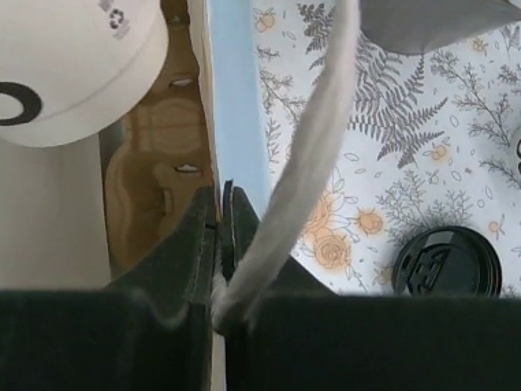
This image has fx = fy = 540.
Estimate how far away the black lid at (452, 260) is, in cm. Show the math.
Real span ≈ 8.3 cm
Endpoints: (397, 259), (498, 261)
Span in the image = √((498 − 397)² + (261 − 259)²) = 101 px
Depth = focal length × real span ÷ span in the image = 540 × 8.3 ÷ 101 = 44.4 cm
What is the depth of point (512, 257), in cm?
44.6
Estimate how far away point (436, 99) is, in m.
0.442
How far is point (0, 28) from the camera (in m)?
0.104
